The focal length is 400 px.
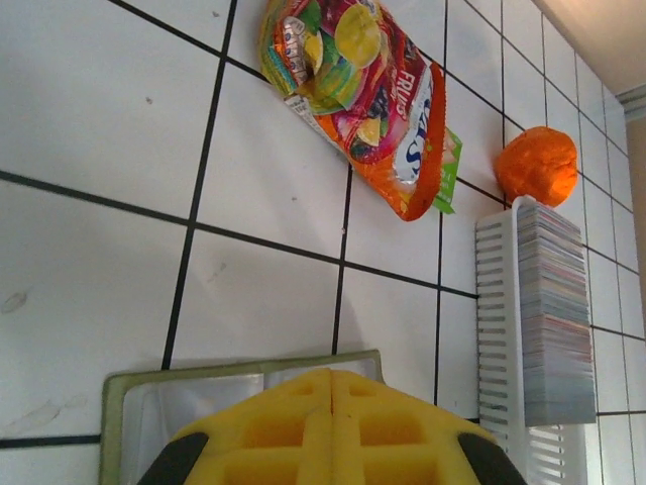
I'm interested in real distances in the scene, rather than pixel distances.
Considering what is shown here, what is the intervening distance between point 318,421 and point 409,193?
8.34 inches

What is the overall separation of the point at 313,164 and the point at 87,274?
142mm

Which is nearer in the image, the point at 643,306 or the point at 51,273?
the point at 51,273

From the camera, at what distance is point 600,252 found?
1.732 ft

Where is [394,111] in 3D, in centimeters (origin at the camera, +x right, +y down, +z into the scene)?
(4.4, -8.0, 23.9)

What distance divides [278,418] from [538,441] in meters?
0.373

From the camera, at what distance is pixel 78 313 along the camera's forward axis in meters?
0.167

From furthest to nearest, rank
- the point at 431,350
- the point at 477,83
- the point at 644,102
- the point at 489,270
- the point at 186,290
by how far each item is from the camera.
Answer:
the point at 644,102
the point at 477,83
the point at 489,270
the point at 431,350
the point at 186,290

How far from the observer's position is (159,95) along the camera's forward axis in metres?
0.200

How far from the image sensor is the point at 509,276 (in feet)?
1.026

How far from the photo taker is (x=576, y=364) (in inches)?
12.36

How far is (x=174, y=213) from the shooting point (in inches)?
7.75

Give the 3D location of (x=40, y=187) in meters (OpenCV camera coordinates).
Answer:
(-0.117, -0.024, 0.165)

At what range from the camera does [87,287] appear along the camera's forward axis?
170 millimetres

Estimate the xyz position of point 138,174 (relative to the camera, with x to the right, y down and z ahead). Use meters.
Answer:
(-0.087, -0.034, 0.189)

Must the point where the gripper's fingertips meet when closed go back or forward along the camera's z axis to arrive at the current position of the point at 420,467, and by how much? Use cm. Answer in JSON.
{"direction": "back", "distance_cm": 3.5}

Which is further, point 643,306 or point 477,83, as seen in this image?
point 643,306

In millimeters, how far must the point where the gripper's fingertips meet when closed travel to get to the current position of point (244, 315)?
125

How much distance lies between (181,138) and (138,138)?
0.81 inches

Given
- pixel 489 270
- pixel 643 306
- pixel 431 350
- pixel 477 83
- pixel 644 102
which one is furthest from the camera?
pixel 644 102

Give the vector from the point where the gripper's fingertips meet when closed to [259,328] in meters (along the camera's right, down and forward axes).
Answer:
(-0.035, 0.011, 0.122)

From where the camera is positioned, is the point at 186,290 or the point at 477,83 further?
the point at 477,83

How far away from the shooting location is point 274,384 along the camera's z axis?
0.212 metres

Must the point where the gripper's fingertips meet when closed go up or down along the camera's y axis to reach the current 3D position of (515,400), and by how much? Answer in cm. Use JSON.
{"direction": "down", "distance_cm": 8.1}

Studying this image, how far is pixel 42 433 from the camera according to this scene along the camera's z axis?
0.154 m

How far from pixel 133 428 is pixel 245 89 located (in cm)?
18.3

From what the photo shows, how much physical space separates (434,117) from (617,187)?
496mm
